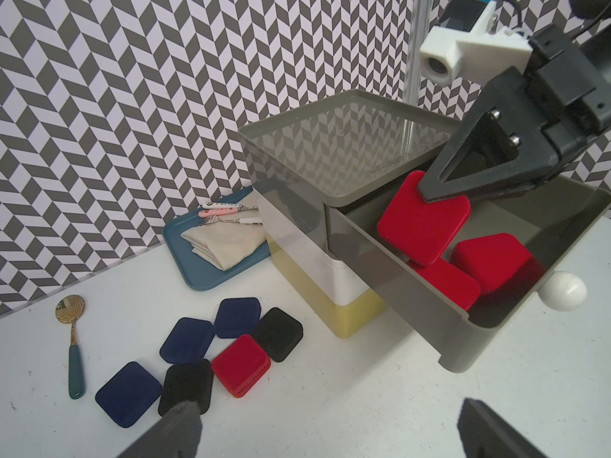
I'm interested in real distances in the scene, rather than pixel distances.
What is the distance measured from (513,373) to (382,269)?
0.830 feet

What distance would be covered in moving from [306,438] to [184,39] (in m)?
0.55

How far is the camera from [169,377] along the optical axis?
1.130 ft

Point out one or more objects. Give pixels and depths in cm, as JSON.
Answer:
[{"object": "tilted red brooch box", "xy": [422, 226], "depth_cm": 21.6}]

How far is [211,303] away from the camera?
1.445ft

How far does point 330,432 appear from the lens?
289mm

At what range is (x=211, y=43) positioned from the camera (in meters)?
0.48

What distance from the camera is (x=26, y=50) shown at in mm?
375

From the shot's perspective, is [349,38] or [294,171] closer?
[294,171]

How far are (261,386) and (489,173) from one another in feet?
1.06

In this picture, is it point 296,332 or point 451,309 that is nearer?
point 451,309

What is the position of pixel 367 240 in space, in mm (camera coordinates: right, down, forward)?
(50, 9, 216)

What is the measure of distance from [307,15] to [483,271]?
1.722 feet

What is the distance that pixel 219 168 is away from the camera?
1.892 feet

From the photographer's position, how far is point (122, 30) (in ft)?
1.36

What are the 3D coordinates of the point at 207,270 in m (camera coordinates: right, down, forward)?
(-0.169, 0.071, 0.483)

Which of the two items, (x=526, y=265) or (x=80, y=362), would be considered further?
(x=80, y=362)

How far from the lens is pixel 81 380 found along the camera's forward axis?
0.36m
